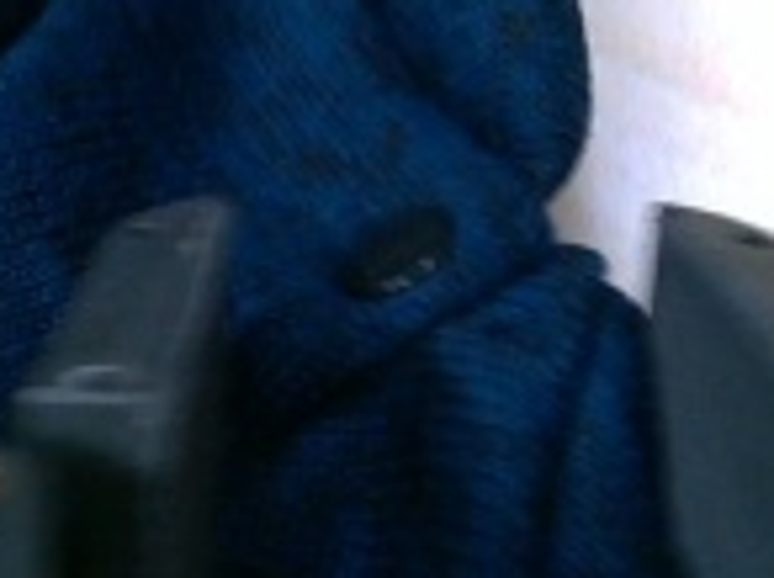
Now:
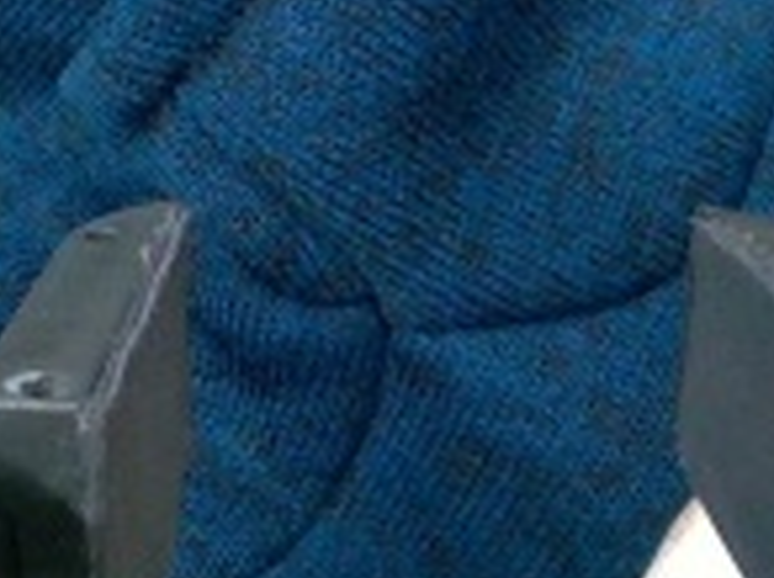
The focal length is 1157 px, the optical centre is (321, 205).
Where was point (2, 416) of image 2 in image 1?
on the gripper
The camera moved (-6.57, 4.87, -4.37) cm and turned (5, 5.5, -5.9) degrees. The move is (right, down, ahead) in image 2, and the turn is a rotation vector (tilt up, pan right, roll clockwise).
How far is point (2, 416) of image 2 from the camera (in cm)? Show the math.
In image 1: it moves with the camera, so can't triangulate
Estimated depth: about 6.9 cm
